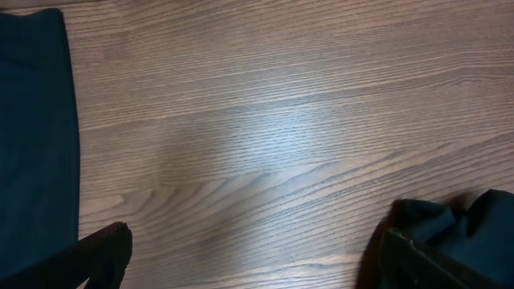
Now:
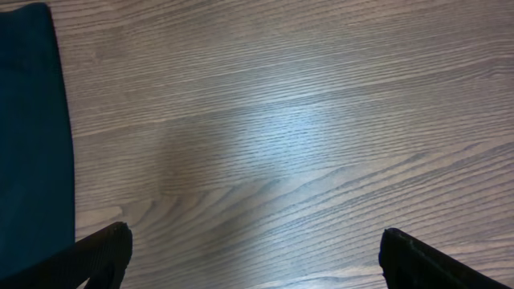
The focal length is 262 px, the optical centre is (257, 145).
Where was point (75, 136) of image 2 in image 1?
[81, 129]
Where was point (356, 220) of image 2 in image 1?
[340, 211]
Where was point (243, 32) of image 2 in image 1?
[239, 39]
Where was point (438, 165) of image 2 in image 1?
[414, 162]
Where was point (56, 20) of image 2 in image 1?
[68, 24]
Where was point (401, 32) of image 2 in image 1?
[381, 42]
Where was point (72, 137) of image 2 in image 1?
[79, 131]
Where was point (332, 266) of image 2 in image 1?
[317, 254]
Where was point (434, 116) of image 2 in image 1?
[411, 117]
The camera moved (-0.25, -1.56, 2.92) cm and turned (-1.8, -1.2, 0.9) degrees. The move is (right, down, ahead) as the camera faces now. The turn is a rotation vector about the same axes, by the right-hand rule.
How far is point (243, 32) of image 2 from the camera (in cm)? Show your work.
Match in image 1: (239, 39)
Lens distortion: small
Corrected for the turn = (239, 39) rotated by (1.8, 1.2, -0.9) degrees = (243, 30)
Shift in y = 30 - 32 = -2 px, too small to triangulate
Depth ≈ 31.5 cm
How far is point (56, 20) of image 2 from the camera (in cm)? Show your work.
Match in image 1: (68, 24)
Lens distortion: small
Corrected for the turn = (68, 24) rotated by (1.8, 1.2, -0.9) degrees = (72, 19)
Shift in x = 72 - 56 = 16 px
Pixels from centre = 72 - 257 = -185 px
Depth = (focal length * move right - pixels from centre * move ahead) / shift = (262 * (-0.25) - (-185) * 2.92) / 16 = (-65.5 - (-540.2)) / 16 = 474.7 / 16 = 29.7 cm
